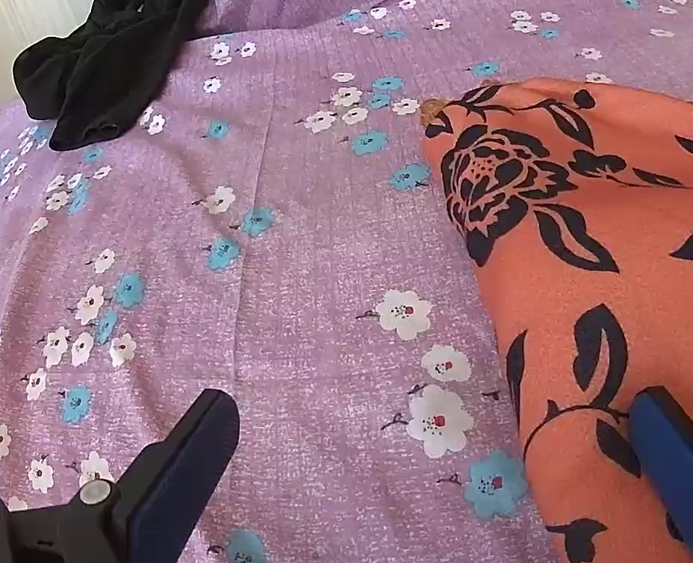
Seen from the camera, the surface at [558, 101] lies at a depth of 19.2 cm.
In camera coordinates, the surface at [509, 418] has a depth of 14.9 cm.
The camera sees the surface at [471, 382] at a depth of 16.1 cm.
